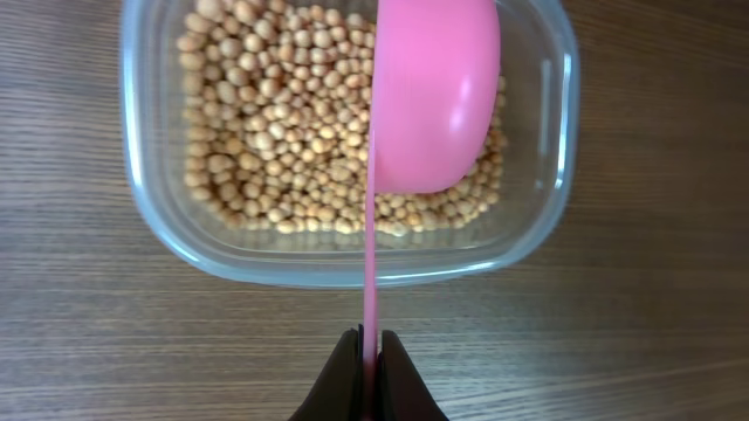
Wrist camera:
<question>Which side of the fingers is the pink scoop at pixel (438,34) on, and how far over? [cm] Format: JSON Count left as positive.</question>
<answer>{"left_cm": -1.9}</answer>
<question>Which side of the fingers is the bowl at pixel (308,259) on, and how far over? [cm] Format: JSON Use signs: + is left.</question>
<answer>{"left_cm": 2.3}</answer>
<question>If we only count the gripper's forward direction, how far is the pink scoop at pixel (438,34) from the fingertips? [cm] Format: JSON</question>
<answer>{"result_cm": 4.6}</answer>
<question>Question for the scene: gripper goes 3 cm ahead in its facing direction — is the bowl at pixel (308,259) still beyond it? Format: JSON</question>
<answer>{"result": true}</answer>
